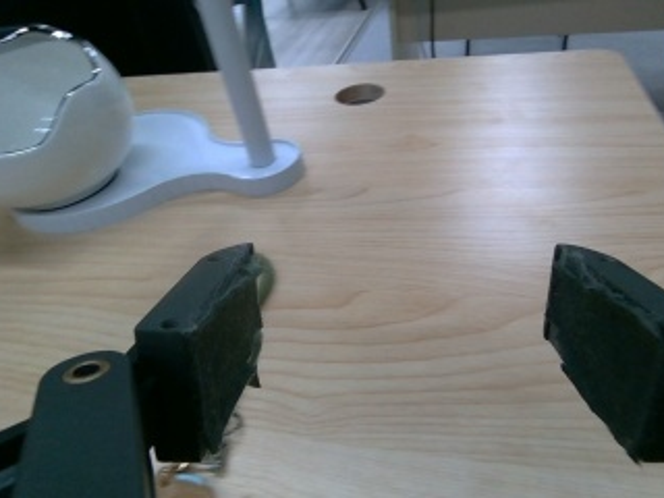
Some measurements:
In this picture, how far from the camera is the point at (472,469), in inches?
6.7 in.

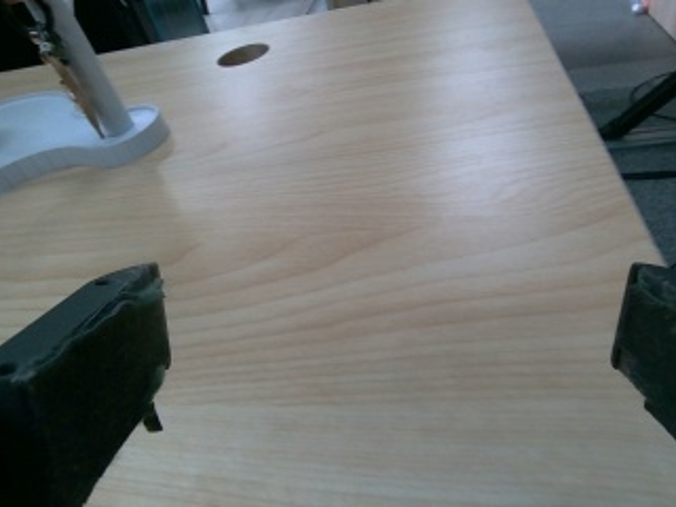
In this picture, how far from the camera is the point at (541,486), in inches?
4.8 in.

